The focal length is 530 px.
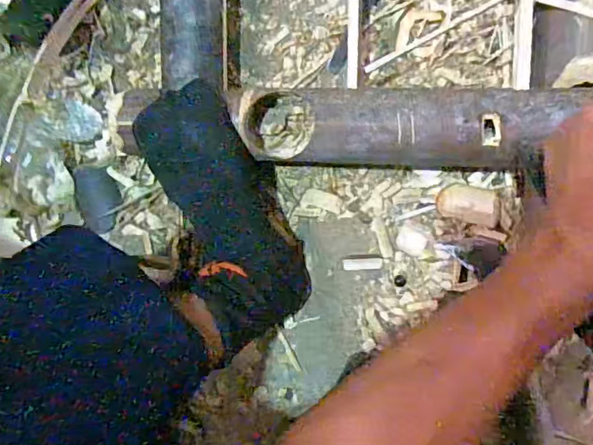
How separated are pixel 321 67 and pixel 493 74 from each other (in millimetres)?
166

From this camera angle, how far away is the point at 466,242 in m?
0.532

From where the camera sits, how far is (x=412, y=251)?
1.784ft

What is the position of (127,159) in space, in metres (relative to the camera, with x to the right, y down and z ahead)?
(-0.179, -0.067, 0.551)

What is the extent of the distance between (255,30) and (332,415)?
37.2 centimetres

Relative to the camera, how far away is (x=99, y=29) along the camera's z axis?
0.522 m

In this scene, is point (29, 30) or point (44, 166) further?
point (44, 166)

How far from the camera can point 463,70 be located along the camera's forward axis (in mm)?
502

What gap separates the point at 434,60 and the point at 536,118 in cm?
12.5

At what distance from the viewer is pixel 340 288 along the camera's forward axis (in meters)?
0.558

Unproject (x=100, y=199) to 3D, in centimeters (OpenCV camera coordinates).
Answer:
(-20.9, -2.5, 56.1)

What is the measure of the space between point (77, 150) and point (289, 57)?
0.791ft

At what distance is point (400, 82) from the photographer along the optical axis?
1.677 feet

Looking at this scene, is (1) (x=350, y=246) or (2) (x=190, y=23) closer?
(2) (x=190, y=23)

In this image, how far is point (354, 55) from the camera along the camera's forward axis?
1.490 ft

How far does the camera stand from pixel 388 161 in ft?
1.448

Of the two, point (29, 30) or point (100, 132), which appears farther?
point (100, 132)

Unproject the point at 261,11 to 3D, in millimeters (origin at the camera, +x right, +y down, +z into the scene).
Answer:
(-35, -211, 509)

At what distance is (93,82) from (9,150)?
0.106 m

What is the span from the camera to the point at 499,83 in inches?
19.64

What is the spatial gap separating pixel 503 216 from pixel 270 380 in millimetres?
290
